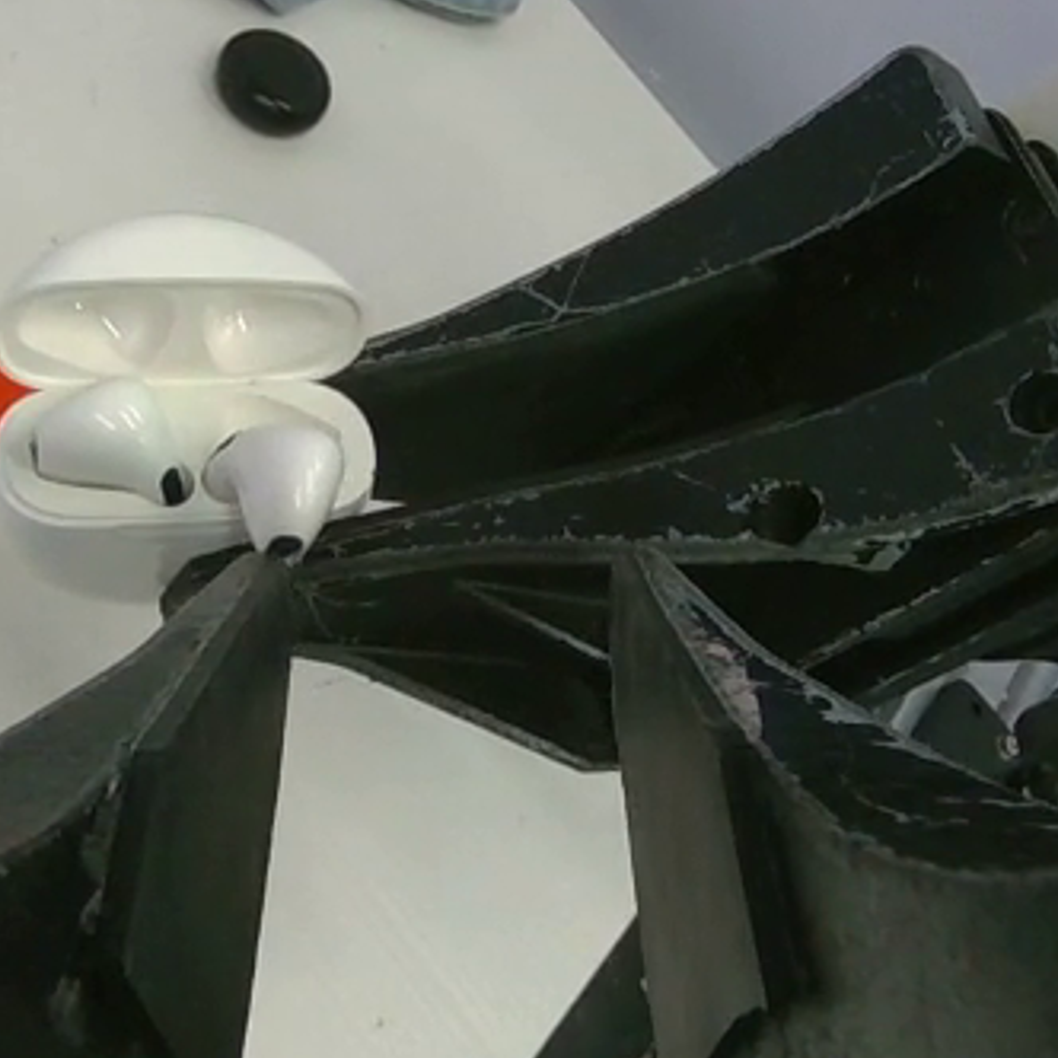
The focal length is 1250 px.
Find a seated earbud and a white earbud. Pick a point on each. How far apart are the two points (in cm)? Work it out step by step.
Seated earbud: at (278, 473), depth: about 15.5 cm
White earbud: at (109, 441), depth: about 14.6 cm
Gap across the image: about 1.9 cm
Depth gap = 15.5 - 14.6 = 0.9 cm
Straight-line distance = sqrt(gap across the image^2 + depth gap^2) = sqrt(1.9^2 + 0.9^2) = 2.1 cm
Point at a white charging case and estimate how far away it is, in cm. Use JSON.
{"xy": [208, 307], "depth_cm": 15.1}
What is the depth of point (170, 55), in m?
0.512
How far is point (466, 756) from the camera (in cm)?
42.4
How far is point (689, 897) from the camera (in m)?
0.098
